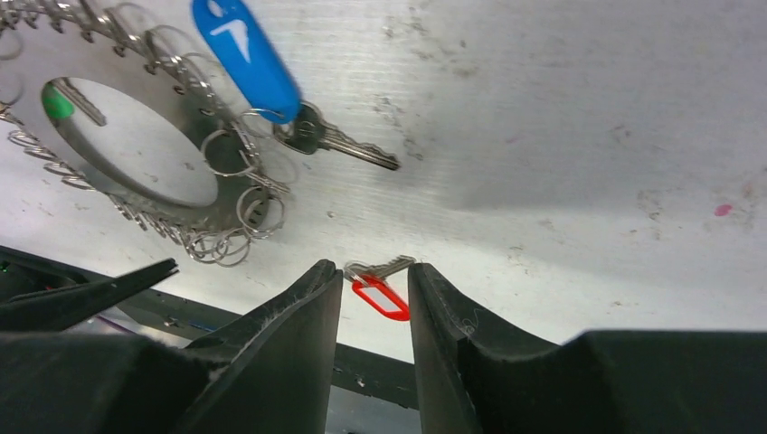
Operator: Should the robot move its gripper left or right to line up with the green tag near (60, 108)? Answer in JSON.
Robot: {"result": "left"}
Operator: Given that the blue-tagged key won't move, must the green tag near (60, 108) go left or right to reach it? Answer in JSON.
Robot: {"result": "right"}
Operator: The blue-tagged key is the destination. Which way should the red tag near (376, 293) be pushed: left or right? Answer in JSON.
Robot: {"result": "left"}
